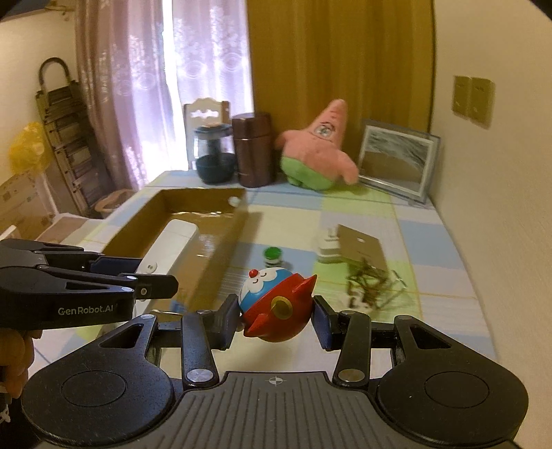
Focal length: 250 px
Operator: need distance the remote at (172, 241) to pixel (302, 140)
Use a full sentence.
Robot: The segment joining the remote at (172, 241) and pixel (302, 140) has a length of 48.5cm.
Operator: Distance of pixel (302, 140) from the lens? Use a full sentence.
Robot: Pixel (302, 140) is at a depth of 60.4cm.
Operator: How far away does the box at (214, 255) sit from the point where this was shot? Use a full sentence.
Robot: The photo places the box at (214, 255) at a depth of 36.9cm.
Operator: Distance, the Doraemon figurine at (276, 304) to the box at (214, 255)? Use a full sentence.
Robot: A string stretched from the Doraemon figurine at (276, 304) to the box at (214, 255) would measure 26.5cm.
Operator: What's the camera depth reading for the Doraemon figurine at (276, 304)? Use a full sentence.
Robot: The depth of the Doraemon figurine at (276, 304) is 11.9cm.
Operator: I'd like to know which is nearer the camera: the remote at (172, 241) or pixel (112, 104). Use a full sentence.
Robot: Of the remote at (172, 241) and pixel (112, 104), the shallower in depth is the remote at (172, 241).
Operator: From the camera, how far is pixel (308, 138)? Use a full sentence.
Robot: The z-distance from the camera to pixel (308, 138) is 59.6cm.
